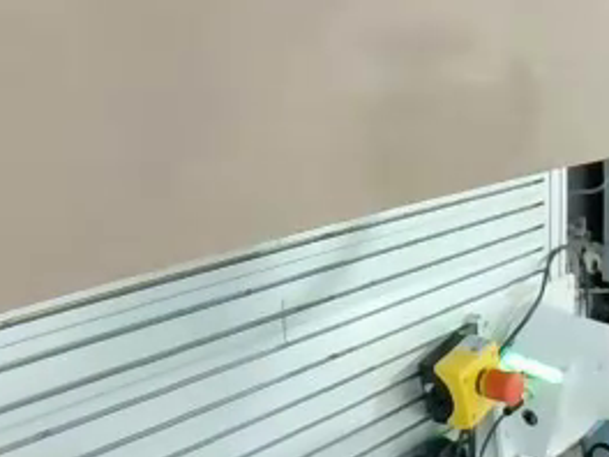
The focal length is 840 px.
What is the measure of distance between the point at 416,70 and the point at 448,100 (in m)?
0.048

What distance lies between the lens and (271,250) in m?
0.732

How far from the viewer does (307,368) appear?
2.565 feet

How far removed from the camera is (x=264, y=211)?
21.00 inches

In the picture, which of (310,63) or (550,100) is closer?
(310,63)

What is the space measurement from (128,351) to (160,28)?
278 millimetres

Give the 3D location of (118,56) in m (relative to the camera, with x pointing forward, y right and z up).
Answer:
(0.444, -0.100, 0.095)

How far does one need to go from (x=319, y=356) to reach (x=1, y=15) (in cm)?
49.2

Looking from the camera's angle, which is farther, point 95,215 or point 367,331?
point 367,331

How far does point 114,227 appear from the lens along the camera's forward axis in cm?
45.5

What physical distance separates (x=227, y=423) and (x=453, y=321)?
33.4cm

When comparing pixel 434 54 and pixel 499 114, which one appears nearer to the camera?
pixel 434 54

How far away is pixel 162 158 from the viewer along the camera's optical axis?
1.549ft

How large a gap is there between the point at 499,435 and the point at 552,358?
124mm

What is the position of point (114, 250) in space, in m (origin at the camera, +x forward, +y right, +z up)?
(0.456, -0.105, -0.011)

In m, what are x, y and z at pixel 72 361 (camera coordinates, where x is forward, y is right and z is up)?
(0.601, -0.172, -0.097)

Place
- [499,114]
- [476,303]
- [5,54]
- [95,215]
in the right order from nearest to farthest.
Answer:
1. [5,54]
2. [95,215]
3. [499,114]
4. [476,303]

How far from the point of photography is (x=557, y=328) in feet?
3.265

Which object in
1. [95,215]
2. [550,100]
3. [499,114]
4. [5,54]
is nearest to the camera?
[5,54]

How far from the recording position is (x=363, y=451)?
2.817 feet

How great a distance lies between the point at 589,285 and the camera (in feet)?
9.334

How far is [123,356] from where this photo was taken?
0.632 m

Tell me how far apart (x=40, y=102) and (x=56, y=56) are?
26mm
